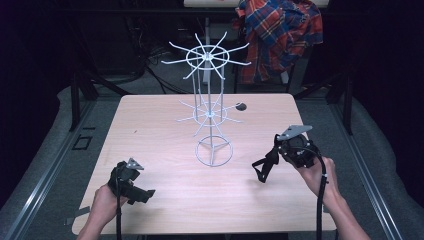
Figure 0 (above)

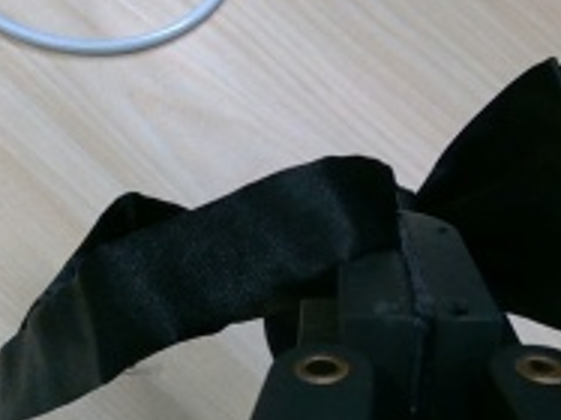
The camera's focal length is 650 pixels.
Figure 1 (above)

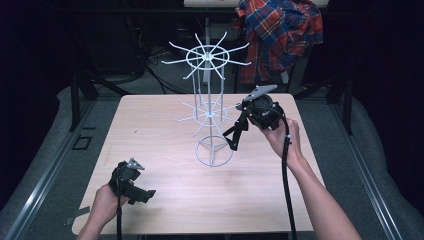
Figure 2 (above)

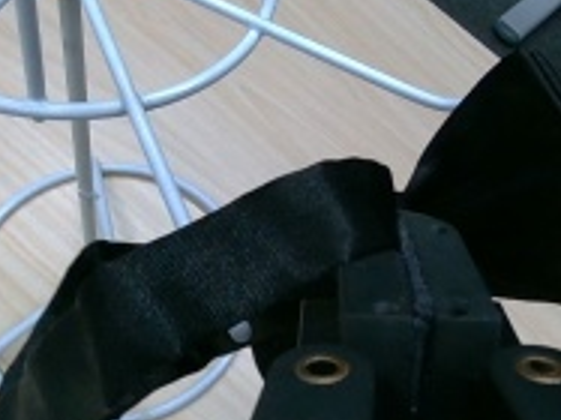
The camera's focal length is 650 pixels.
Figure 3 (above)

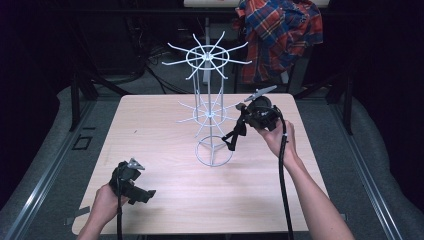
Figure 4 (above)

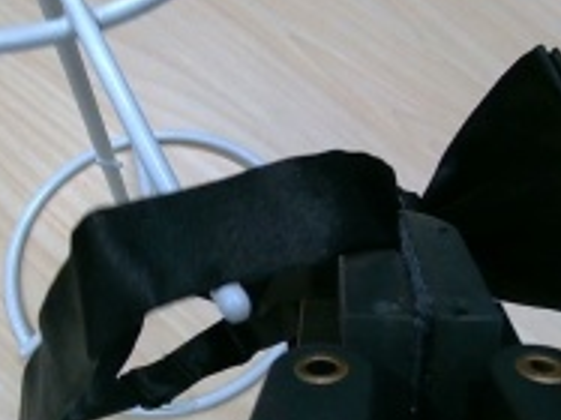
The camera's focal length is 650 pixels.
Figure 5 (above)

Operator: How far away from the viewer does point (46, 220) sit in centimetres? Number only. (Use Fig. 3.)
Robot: 34.1
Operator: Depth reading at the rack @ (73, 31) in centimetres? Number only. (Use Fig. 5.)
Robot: 11.1
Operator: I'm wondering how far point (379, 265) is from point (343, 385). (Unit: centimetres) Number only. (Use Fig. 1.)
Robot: 2.7
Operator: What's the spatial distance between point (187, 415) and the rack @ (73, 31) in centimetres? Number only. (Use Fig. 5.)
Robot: 20.2
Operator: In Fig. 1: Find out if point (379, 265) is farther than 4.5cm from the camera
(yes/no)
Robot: Yes.
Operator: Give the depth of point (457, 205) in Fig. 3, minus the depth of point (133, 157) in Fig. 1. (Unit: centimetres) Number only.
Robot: -12.6
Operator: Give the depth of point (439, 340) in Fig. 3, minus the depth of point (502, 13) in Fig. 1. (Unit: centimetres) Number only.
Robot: -25.8
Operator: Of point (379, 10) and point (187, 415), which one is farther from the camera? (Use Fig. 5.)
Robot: point (379, 10)
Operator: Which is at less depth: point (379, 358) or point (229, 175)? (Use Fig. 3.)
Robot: point (379, 358)
